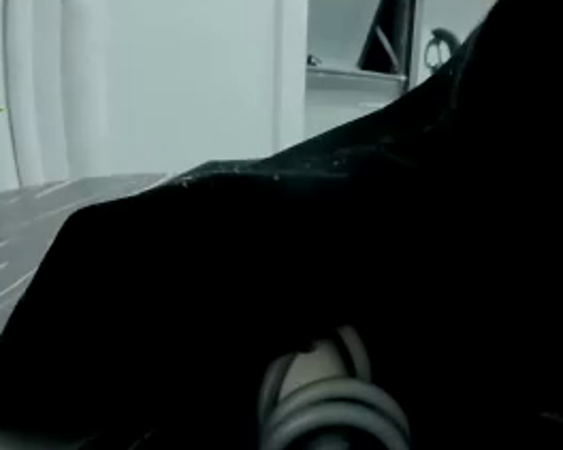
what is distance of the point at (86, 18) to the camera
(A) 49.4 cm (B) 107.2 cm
(A) 49.4 cm

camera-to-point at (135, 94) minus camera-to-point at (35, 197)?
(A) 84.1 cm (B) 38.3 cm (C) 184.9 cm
(B) 38.3 cm

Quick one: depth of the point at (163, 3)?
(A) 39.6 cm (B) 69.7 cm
(B) 69.7 cm

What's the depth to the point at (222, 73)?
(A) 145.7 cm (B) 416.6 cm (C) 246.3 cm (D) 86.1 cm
(D) 86.1 cm

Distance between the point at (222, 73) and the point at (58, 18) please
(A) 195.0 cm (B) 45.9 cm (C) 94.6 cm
(B) 45.9 cm

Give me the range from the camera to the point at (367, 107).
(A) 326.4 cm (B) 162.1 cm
(B) 162.1 cm

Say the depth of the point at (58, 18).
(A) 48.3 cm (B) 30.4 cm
(A) 48.3 cm

